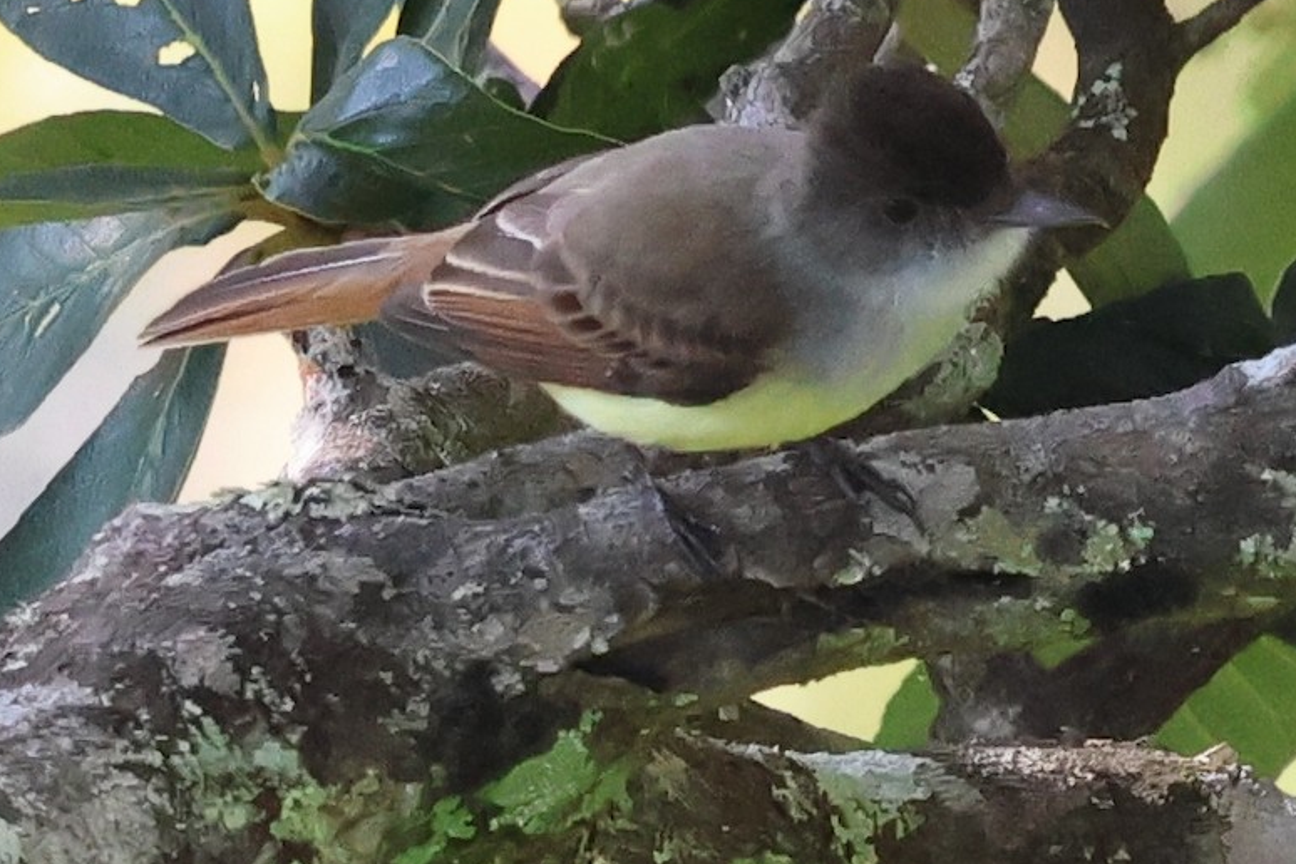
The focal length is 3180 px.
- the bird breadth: 0.059 meters
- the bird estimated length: 0.174 meters
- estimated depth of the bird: 0.582 meters
